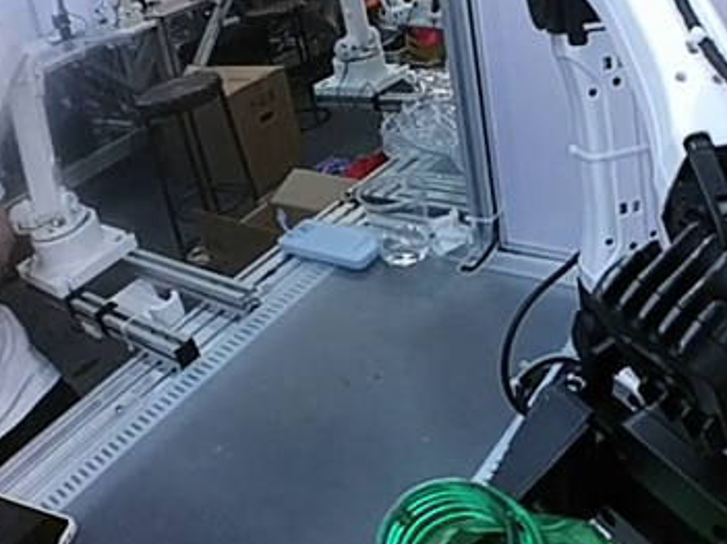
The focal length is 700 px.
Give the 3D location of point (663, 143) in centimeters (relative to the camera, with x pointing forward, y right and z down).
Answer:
(28.9, 13.2, -5.7)

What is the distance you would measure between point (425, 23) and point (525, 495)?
122.2 centimetres

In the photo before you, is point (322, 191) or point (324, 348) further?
point (322, 191)

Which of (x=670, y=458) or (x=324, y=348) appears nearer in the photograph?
(x=670, y=458)

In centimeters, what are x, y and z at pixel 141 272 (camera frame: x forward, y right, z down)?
(97.5, -31.7, 0.2)

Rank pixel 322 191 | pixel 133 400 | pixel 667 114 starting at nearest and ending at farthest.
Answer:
pixel 667 114 → pixel 133 400 → pixel 322 191

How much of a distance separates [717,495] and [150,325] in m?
0.75

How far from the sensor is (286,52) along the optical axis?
12.077 feet

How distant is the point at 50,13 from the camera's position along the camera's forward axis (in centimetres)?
301.0

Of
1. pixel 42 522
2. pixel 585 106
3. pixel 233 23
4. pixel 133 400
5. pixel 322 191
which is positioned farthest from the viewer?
pixel 233 23

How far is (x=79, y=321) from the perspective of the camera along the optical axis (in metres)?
0.94

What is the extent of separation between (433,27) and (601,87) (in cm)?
91.7

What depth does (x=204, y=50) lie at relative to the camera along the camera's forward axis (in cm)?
344.6

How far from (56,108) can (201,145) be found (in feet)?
3.61

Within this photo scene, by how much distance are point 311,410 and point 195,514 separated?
156 mm

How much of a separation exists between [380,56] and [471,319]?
0.79 m

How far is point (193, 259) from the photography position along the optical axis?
2568mm

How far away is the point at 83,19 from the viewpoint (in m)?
3.10

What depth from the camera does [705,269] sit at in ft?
0.40

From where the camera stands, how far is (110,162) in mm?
3383

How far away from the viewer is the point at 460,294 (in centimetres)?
79.2

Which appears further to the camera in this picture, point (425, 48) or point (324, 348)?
point (425, 48)

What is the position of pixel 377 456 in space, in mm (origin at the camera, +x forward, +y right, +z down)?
(613, 10, 163)
